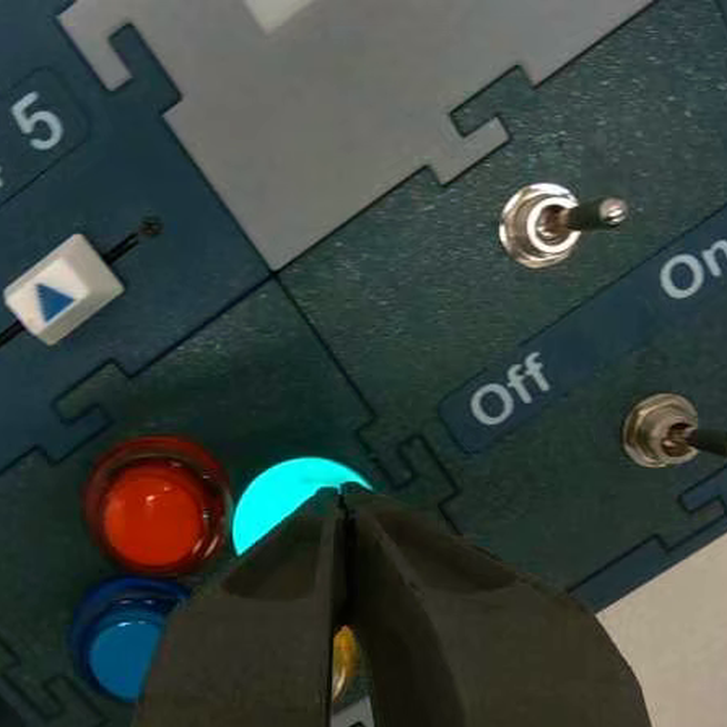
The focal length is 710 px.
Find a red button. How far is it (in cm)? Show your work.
Position in the image: (158, 496)
Edge pixels: (87, 506), (230, 506)
Size in pixels = 230 − 87 = 143 px
Physical size ≈ 3.0 cm
Depth = focal length × physical size ÷ size in pixels = 710 × 3.0 ÷ 143 = 14.9 cm
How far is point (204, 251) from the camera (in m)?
0.139
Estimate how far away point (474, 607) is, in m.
0.084
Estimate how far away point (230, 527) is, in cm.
15.1
